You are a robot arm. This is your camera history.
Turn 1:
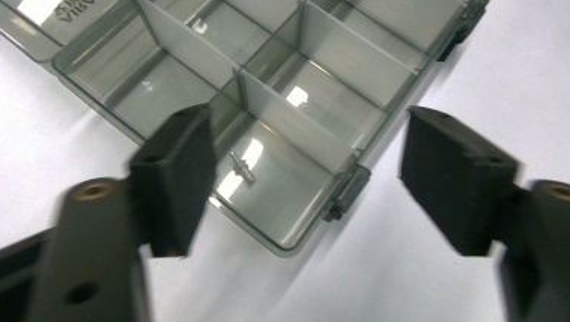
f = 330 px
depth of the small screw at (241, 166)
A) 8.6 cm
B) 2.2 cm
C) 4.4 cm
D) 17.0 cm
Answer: D
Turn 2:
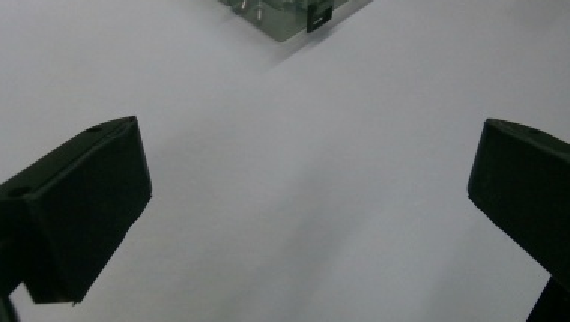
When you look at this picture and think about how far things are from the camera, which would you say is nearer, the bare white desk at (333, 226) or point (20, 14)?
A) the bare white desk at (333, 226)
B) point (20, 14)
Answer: A
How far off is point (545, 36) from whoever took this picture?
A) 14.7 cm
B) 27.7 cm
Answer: B
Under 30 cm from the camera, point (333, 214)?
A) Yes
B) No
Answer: A
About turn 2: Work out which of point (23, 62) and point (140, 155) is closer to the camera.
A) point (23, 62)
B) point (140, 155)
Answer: B
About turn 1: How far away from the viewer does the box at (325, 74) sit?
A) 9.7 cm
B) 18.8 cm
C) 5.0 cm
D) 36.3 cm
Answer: B
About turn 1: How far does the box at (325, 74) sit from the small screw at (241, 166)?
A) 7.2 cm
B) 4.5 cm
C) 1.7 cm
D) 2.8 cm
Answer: A
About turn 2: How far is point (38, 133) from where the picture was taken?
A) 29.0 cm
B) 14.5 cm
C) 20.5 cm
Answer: C
